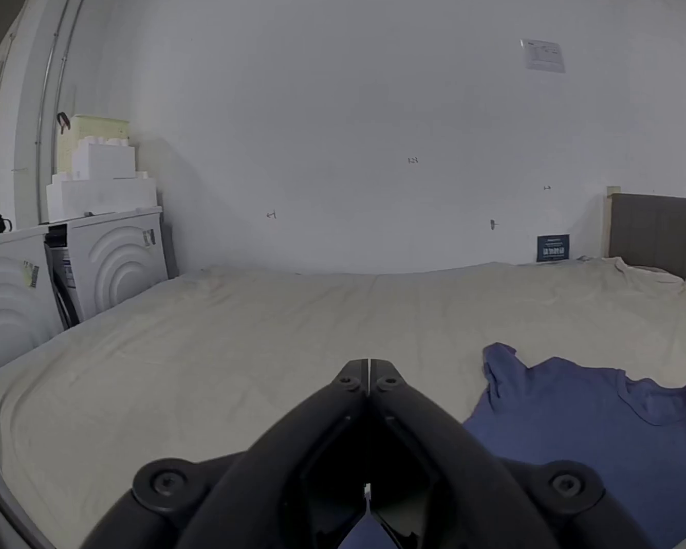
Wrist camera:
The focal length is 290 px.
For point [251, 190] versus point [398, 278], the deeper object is point [251, 190].
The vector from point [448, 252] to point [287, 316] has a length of 742 millimetres.
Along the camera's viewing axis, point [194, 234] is 1404 millimetres out.
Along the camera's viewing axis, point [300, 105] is 1128 millimetres out.
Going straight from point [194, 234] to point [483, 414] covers 1483 millimetres.
